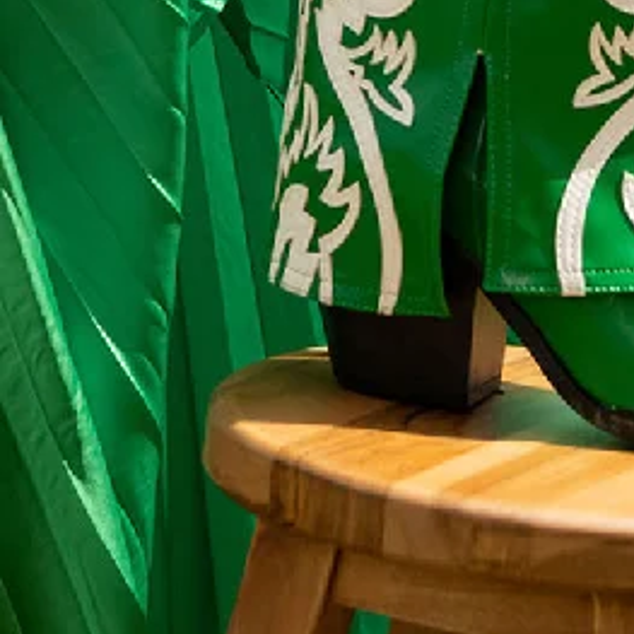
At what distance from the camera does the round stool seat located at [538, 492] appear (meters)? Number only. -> 1.24
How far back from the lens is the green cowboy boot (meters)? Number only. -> 1.29
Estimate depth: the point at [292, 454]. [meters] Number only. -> 1.27
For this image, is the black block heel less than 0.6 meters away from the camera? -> no
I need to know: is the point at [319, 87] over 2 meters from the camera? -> no
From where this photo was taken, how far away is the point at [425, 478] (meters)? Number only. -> 1.25
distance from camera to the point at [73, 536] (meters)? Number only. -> 1.40
